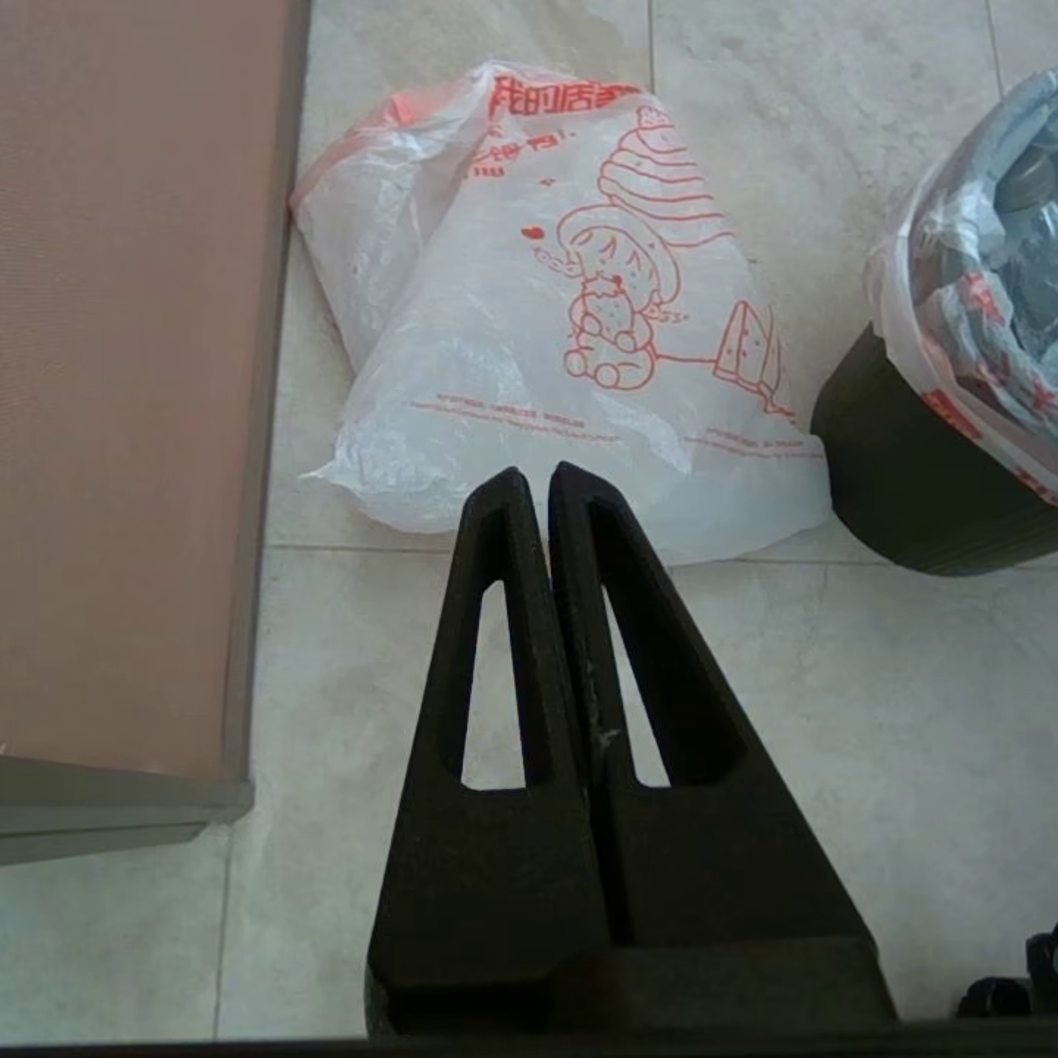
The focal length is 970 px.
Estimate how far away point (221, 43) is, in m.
0.558
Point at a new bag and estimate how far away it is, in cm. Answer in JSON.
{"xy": [551, 366], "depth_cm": 60.6}
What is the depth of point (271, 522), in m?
0.707
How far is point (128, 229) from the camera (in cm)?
41.6
